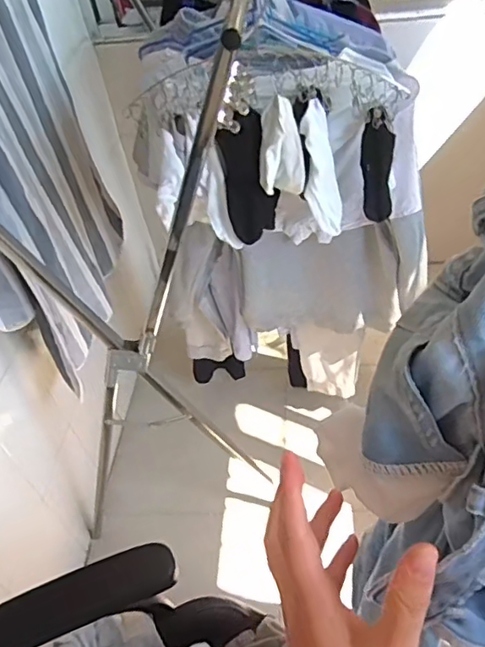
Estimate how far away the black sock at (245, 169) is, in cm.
91.0
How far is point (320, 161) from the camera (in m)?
0.876
